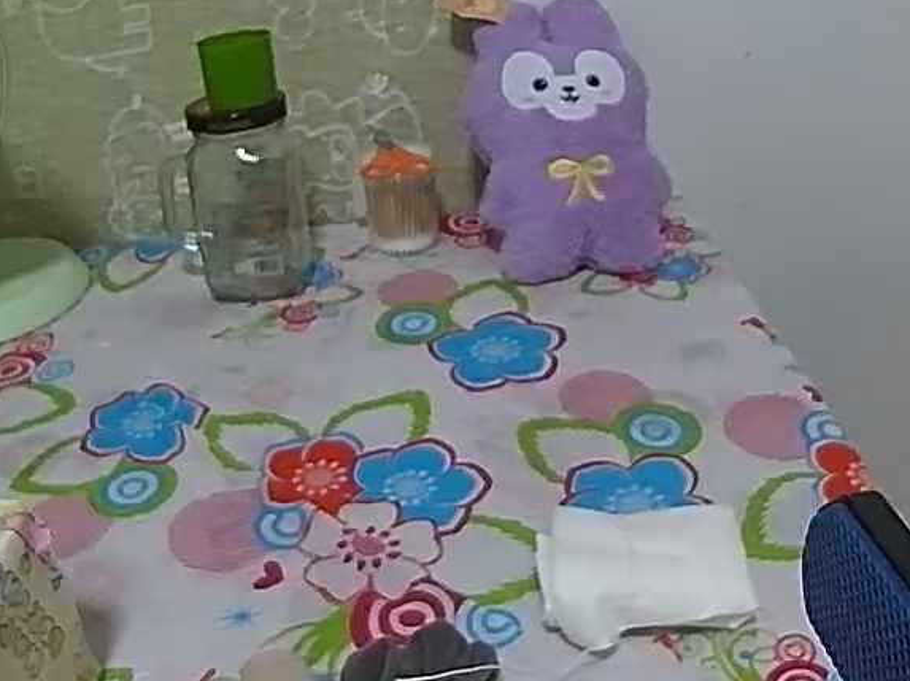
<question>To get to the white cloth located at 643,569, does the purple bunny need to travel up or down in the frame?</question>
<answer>down</answer>
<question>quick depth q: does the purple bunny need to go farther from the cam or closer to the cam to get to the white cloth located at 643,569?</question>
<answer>closer</answer>
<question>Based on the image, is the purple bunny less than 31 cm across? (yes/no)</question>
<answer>yes</answer>
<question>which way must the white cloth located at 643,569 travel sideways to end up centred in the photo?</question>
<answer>left</answer>
